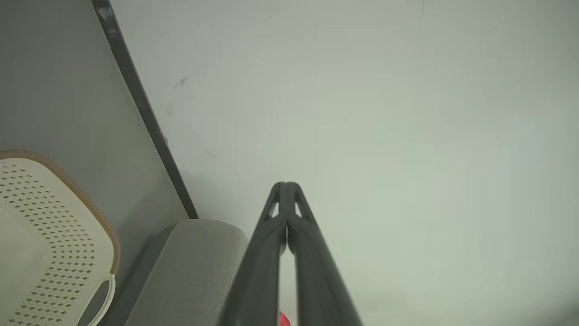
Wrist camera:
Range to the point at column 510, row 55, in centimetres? 61 centimetres
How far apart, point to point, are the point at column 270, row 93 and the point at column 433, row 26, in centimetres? 51 centimetres
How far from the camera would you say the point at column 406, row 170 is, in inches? 33 inches
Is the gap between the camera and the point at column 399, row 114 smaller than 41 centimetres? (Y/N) N
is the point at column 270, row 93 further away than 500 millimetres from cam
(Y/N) Y
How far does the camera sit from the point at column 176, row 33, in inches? 24 inches
